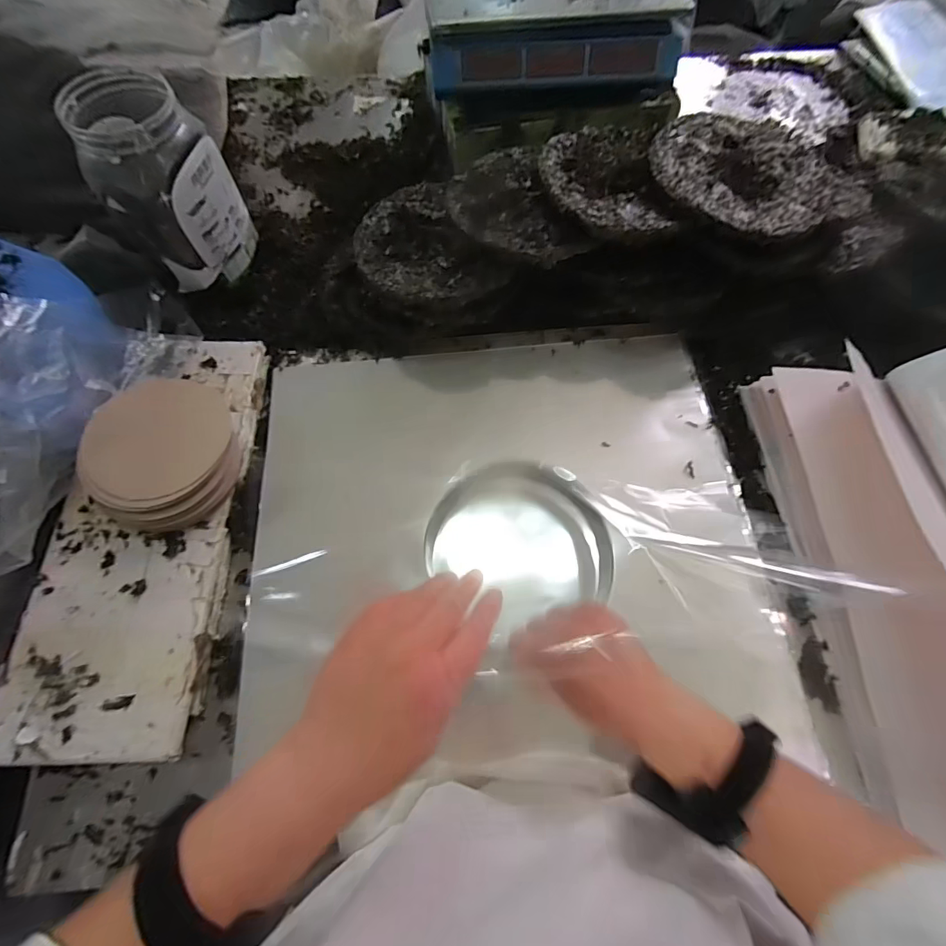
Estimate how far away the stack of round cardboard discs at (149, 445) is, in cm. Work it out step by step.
Endpoints: (76, 454), (242, 454)
Actual size ≈ 17.4 cm
Apparent size = 242 - 76 = 166 px
Focal length ≈ 440 px
Distance = focal length * actual size / apparent size = 440 * 17.4 / 166 = 46.1 cm
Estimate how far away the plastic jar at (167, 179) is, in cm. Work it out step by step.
Endpoints: (96, 67), (231, 283)
Actual size ≈ 30.6 cm
Apparent size = sqrt((231 - 96)^2 + (283 - 67)^2) = 255 px
Distance = focal length * actual size / apparent size = 440 * 30.6 / 255 = 52.8 cm
